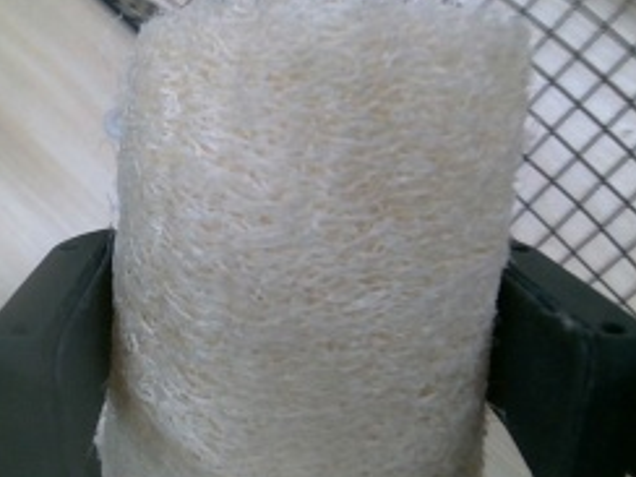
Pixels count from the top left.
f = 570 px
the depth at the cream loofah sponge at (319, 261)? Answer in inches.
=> It's 2.7 in away.
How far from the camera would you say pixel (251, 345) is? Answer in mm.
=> Estimated at 70 mm.
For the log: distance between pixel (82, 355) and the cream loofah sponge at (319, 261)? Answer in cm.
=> About 3.5 cm apart.
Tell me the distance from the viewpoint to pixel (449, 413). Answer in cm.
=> It's roughly 7.9 cm from the lens.
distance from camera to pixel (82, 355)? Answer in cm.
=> Depth: 7.3 cm.
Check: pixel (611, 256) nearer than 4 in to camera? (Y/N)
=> N
